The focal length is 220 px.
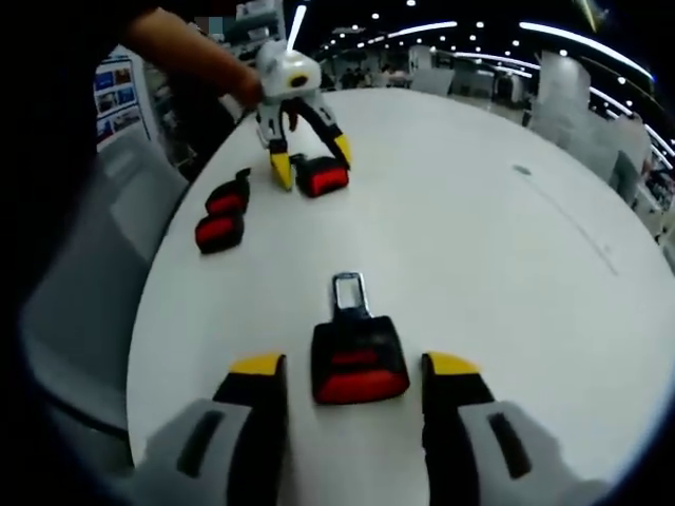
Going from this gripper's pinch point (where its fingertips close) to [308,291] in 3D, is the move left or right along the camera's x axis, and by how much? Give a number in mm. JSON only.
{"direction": "left", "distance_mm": 31}

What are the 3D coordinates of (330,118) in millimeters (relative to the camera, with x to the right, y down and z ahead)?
(-19, -195, 265)

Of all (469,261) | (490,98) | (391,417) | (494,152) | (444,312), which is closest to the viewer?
(391,417)

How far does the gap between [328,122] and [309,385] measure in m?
0.299

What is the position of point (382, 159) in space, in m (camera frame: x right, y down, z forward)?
(0.058, -0.152, 0.314)

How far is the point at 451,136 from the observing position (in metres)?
0.406

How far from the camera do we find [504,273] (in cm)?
15.5

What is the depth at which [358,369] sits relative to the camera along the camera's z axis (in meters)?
0.096

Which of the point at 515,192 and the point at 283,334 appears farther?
the point at 515,192

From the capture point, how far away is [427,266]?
0.170 metres

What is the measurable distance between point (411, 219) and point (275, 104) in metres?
0.232

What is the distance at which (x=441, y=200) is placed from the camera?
0.230 meters

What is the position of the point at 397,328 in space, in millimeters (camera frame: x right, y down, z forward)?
(34, 45, 138)

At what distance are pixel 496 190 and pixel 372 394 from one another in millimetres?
293

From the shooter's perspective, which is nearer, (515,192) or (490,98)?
(515,192)

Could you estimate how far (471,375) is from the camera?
81 millimetres

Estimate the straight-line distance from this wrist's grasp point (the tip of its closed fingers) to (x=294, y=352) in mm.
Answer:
37

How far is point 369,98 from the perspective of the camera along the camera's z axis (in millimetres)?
872

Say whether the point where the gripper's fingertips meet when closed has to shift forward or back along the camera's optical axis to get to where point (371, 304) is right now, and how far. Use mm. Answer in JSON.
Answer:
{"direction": "forward", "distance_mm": 27}

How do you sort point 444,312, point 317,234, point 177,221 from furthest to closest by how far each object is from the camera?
point 177,221
point 317,234
point 444,312

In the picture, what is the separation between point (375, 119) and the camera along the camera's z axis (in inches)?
20.46

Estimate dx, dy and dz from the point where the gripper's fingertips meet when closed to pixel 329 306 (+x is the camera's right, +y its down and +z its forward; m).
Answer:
(-0.015, -0.028, 0.029)

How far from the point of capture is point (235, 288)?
0.172 m

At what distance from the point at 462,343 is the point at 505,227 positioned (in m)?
0.149

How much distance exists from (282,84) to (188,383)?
31.5 cm
